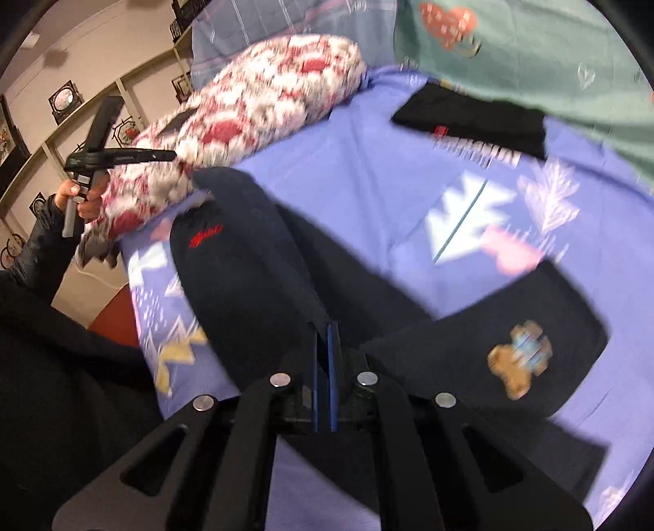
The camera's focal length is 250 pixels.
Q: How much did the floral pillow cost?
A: Can't tell from the photo.
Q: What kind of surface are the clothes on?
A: They are on a bed covered with a purple patterned sheet.
Q: Of the pants at (x=254, y=278) and point (x=343, y=375), which is a longer way from the camera?
A: The more distant is the pants at (x=254, y=278).
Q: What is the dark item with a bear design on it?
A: It is a pair of black pants.
